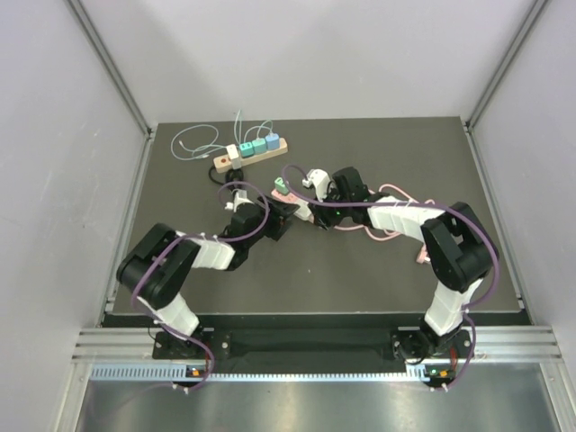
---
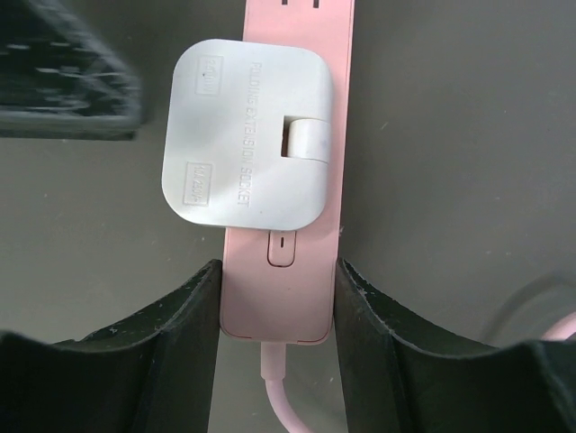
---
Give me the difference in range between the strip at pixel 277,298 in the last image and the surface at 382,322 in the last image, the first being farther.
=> 4.7 cm.
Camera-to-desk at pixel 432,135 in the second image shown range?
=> 17.9 cm.
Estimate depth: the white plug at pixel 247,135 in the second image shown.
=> 11.9 cm.
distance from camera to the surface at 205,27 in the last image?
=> 17.6 cm.
